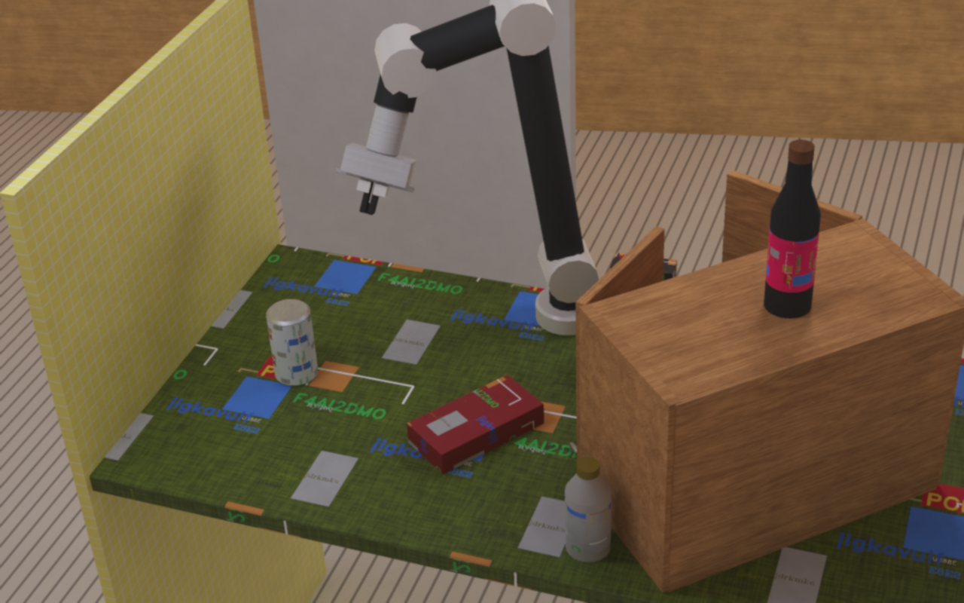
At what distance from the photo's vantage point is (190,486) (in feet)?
7.23

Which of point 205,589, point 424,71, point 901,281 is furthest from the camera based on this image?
point 205,589

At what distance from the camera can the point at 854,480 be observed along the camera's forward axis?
80.58 inches

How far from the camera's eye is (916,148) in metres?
4.47

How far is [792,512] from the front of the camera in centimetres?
202.6

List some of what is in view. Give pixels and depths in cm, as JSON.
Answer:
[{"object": "bottle", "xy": [793, 238], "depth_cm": 188.3}]

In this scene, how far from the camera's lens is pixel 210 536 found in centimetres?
264.1

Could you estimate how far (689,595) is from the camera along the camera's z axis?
6.544ft

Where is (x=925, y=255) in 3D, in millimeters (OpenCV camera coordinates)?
(1146, -120, 4028)

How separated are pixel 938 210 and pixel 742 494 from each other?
2.46 m

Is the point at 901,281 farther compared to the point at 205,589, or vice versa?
the point at 205,589

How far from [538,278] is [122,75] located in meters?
1.75

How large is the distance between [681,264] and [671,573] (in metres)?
2.12

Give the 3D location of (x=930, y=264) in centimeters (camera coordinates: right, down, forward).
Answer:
(114.9, -9.4, 399.1)

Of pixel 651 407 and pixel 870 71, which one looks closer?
pixel 651 407

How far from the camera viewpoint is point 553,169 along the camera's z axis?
2.30 m

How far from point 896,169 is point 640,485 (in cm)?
266.7

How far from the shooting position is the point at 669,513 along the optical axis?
192.5cm
